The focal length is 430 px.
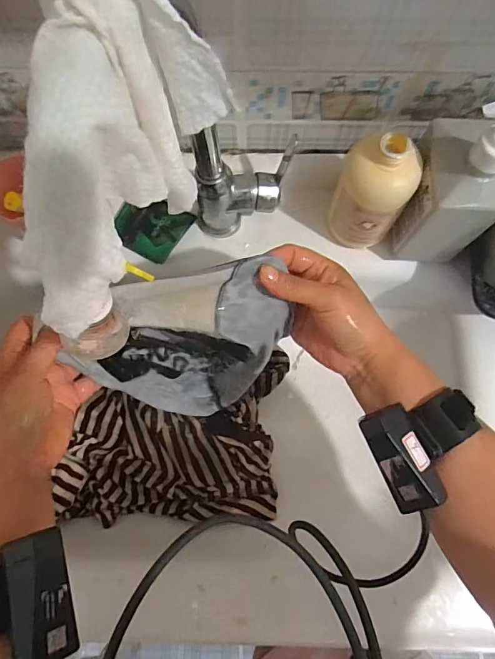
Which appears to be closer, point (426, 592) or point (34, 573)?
point (34, 573)

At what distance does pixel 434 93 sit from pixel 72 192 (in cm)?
36.5

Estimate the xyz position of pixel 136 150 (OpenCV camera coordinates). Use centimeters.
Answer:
(-5.1, -8.3, 19.7)

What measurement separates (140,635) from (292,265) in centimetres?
36.8

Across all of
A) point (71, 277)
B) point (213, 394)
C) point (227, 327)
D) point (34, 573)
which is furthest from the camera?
point (213, 394)

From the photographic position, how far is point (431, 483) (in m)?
0.280

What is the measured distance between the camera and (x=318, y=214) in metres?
0.496

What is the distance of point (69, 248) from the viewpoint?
7.49 inches

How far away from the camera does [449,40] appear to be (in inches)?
13.19

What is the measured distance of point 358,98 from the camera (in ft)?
1.315

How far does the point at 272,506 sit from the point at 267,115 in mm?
437

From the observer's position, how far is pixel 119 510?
19.76 inches

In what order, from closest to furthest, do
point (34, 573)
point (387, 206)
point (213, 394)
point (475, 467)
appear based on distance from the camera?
point (34, 573) → point (475, 467) → point (387, 206) → point (213, 394)

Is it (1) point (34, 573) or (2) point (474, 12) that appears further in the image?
(2) point (474, 12)

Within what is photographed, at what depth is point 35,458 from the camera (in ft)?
0.978

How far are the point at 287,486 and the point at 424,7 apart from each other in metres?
0.511

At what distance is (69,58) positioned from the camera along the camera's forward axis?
16.0 centimetres

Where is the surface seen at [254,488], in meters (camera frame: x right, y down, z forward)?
(0.009, 0.190, 0.510)

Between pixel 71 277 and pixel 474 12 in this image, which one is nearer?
pixel 71 277

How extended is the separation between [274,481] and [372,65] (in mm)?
475

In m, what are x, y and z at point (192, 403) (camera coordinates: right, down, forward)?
(-0.062, 0.083, 0.475)

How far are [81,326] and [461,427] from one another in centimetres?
26.0

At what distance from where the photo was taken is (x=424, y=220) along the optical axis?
1.260 ft
